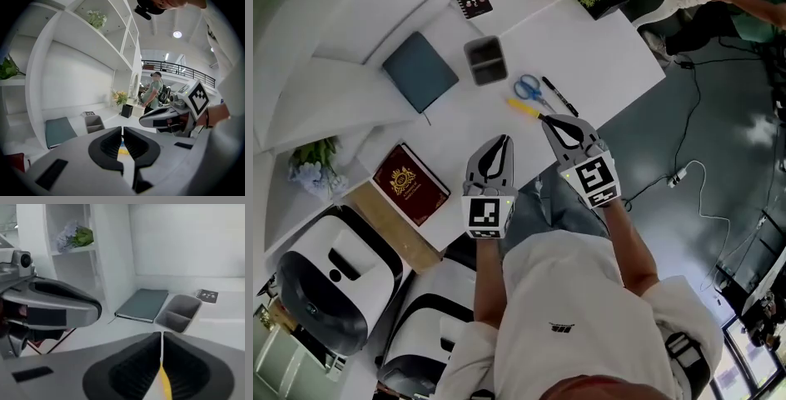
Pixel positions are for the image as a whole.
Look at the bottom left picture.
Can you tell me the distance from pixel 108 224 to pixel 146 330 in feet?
1.210

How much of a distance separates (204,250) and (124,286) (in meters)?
0.378

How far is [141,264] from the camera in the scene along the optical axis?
58.1cm

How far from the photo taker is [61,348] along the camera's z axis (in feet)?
1.303

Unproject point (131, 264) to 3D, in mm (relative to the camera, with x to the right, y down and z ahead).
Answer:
(39, -170, 558)

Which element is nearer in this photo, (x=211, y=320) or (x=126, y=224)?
(x=211, y=320)

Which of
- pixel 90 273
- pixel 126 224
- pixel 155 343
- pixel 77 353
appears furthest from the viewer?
pixel 90 273

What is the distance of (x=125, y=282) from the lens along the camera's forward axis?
0.525 metres

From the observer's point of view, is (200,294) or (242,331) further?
(200,294)

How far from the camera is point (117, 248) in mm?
442

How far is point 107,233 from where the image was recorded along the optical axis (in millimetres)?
381

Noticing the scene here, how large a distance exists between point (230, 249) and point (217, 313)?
0.937 ft

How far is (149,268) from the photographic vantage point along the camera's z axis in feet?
1.869

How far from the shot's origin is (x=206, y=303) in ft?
1.254

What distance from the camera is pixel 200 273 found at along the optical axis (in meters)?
0.455

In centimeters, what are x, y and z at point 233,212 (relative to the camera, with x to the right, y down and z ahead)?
(40.9, -33.5, 26.0)

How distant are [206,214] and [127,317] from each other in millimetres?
509

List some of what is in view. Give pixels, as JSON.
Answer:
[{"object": "yellow strip", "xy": [165, 385]}]
